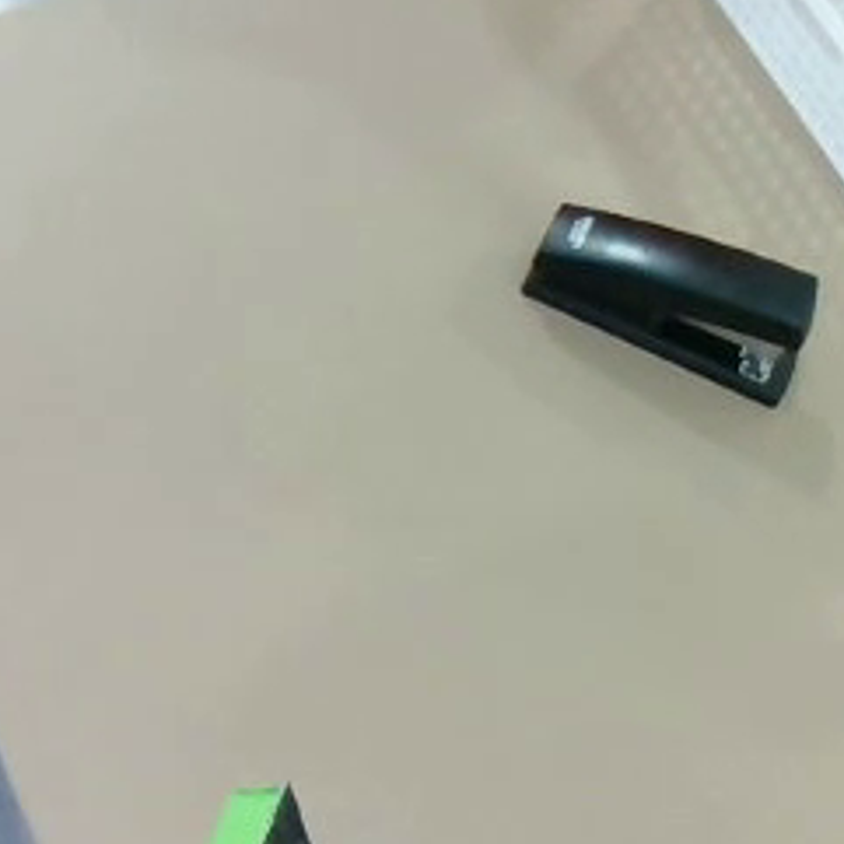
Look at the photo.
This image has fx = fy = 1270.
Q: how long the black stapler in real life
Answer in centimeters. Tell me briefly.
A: Around 11.2 centimeters, longest side.
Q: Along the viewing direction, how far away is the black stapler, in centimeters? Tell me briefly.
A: Around 50.0 centimeters.
